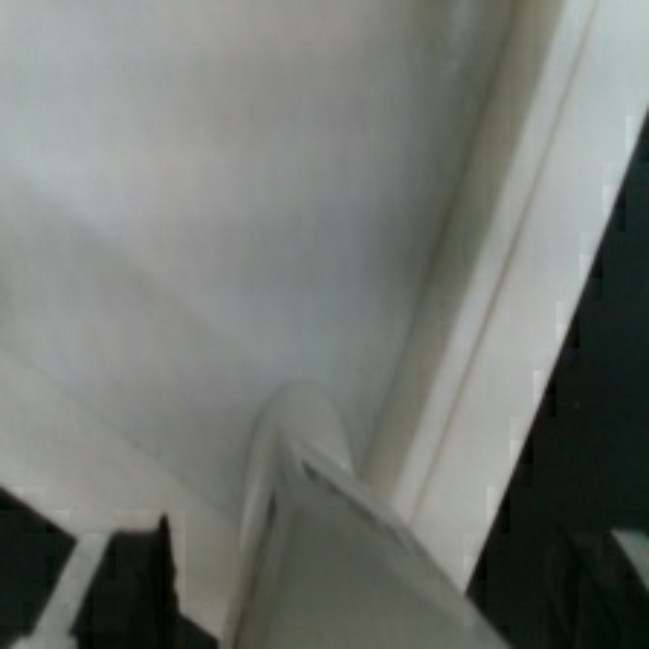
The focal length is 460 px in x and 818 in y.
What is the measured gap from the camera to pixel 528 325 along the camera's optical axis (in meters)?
0.122

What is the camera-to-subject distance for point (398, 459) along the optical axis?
0.423ft

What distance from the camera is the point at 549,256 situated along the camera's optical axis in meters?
0.119

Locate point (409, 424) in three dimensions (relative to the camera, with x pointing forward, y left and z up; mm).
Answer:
(128, -23, -17)

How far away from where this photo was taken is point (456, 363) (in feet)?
0.399

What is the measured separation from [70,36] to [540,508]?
170 mm

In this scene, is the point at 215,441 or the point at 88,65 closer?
the point at 88,65

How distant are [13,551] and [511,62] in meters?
0.173

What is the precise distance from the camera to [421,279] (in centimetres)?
14.4

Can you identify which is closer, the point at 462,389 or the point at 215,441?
the point at 462,389

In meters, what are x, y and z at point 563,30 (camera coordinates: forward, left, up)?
(0.112, -0.057, 0.039)

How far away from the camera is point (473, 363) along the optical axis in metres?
0.122

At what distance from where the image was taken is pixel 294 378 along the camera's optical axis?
0.144m

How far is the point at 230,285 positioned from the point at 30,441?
56 mm

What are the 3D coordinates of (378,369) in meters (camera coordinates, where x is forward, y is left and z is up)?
(0.147, -0.016, -0.009)

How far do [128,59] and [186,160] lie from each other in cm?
2.1

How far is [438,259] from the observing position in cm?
14.1

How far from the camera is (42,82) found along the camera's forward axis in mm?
123

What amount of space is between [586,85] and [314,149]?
0.071m
